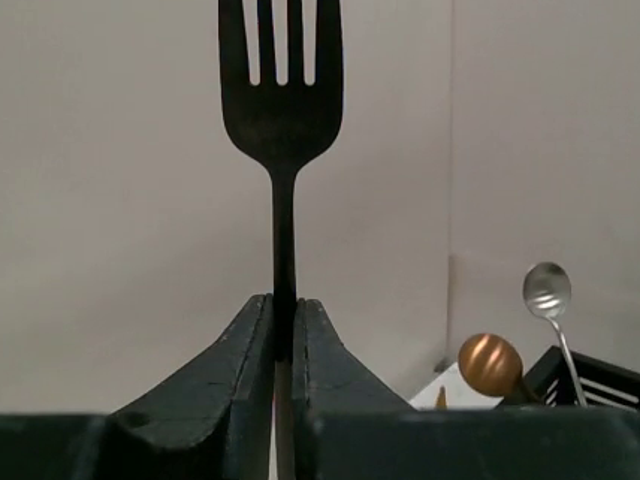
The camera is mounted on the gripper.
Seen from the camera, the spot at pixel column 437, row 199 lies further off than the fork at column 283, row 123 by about 0.52 m.
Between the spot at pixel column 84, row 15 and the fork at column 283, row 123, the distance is 0.26 m.
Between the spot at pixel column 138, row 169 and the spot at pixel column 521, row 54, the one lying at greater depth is the spot at pixel column 521, row 54.
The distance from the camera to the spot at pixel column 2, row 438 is 0.03 m.
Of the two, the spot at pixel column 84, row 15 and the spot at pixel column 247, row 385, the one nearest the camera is the spot at pixel column 247, row 385.
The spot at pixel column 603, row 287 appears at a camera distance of 0.59 m.
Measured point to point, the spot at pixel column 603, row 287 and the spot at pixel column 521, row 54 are 0.24 m apart.
